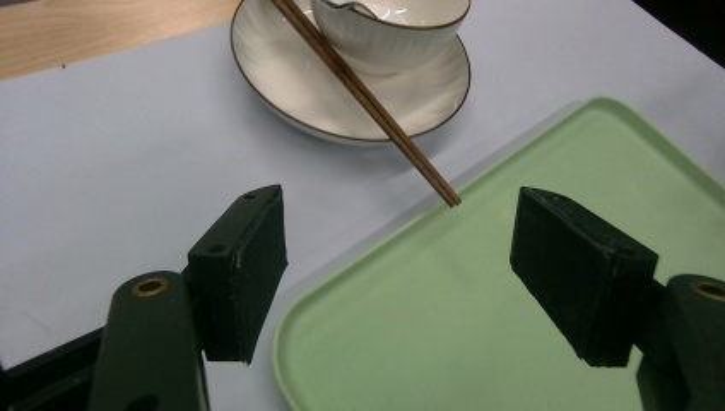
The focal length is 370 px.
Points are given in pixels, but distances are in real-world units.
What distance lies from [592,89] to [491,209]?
8.03 inches

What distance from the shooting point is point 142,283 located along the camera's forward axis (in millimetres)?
71

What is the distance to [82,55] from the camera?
0.903 feet

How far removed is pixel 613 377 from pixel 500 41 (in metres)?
0.308

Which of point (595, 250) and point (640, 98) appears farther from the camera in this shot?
point (640, 98)

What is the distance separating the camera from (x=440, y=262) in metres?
0.237

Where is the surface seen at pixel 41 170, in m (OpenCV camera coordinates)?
(-0.189, -0.020, 0.217)

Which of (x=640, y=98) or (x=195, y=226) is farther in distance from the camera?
(x=640, y=98)

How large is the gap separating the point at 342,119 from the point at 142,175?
138 millimetres

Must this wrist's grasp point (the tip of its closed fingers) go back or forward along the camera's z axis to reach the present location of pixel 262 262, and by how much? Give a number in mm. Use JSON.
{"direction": "back", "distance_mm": 28}

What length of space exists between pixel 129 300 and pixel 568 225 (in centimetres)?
9.0

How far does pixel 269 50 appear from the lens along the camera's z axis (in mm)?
287

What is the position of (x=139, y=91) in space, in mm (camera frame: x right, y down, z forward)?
(-155, -79, 258)

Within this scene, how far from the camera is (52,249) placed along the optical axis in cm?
19.8

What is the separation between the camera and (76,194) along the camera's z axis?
214 mm

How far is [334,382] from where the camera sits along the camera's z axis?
0.192m

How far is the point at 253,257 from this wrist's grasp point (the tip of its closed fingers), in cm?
4.7

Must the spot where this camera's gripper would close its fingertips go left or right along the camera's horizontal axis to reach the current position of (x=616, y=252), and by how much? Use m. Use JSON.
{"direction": "right", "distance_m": 0.038}

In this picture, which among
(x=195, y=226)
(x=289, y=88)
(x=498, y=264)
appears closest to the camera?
(x=195, y=226)

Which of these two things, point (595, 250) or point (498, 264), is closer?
point (595, 250)

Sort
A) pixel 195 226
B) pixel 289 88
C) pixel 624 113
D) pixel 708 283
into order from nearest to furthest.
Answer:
pixel 708 283 → pixel 195 226 → pixel 289 88 → pixel 624 113

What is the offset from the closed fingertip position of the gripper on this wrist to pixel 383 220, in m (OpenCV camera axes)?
(0.005, 0.003, 0.134)

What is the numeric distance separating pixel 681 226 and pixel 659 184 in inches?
1.59

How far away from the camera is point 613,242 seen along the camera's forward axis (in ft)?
0.238

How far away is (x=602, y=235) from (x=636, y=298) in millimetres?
13

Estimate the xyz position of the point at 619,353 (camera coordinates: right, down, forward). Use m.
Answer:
(0.052, 0.030, 0.073)

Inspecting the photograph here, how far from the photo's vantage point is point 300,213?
237 millimetres
